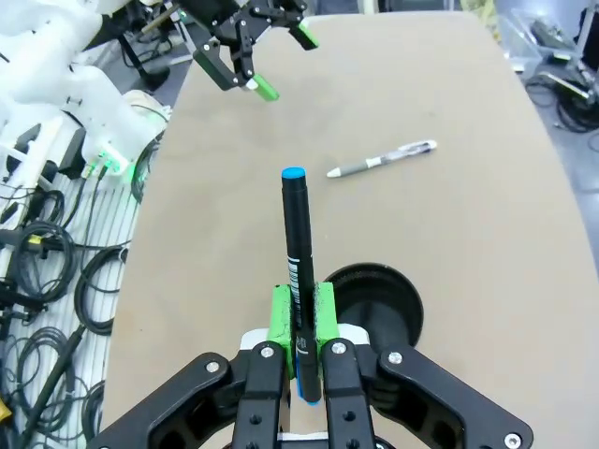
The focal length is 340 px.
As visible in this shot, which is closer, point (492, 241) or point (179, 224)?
point (492, 241)

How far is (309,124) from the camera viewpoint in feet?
1.48

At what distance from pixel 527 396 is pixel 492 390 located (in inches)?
1.53

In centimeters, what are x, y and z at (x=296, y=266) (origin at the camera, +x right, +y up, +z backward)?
(-0.2, -1.3, -12.6)

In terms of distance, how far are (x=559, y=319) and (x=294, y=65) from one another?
0.53m

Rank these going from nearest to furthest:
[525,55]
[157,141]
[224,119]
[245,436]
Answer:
1. [245,436]
2. [224,119]
3. [157,141]
4. [525,55]

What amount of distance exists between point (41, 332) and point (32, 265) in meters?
0.17

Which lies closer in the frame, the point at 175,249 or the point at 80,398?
the point at 175,249

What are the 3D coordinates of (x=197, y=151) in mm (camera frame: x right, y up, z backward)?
(-154, 120, -482)

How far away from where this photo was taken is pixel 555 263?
0.29 m

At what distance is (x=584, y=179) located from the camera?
1.11m

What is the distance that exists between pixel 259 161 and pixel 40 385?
0.65 meters

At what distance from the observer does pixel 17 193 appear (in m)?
0.71

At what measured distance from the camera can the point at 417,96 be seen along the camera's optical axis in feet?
1.42

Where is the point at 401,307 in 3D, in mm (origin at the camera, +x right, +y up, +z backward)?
(76, -57, -243)

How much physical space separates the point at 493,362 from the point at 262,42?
641 mm

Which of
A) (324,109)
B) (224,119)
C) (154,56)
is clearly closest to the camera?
(324,109)

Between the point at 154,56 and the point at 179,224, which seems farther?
the point at 154,56

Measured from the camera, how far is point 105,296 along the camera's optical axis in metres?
0.56

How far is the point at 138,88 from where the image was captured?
6.936ft

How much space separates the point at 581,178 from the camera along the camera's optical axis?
3.652ft

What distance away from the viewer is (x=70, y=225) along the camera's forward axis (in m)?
0.68

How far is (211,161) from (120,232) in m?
0.32
